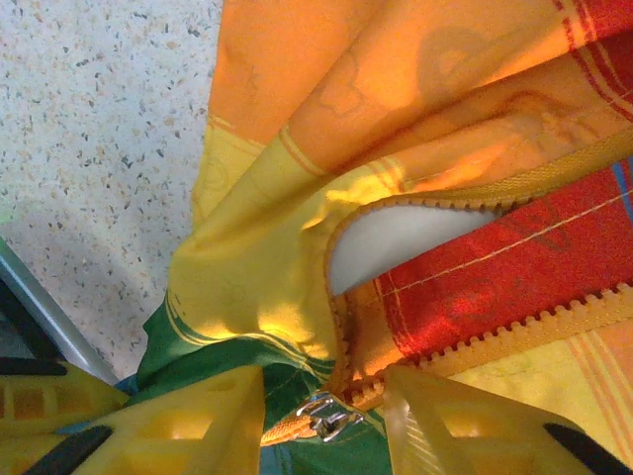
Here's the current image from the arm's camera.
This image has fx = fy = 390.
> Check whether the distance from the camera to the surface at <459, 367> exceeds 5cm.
yes
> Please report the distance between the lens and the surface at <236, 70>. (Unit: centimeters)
around 11.7cm
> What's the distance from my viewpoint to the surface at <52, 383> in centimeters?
around 12.0cm
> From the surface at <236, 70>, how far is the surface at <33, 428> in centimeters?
around 11.8cm
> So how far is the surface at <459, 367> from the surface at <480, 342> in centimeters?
around 0.9cm
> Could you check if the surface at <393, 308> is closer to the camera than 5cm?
no
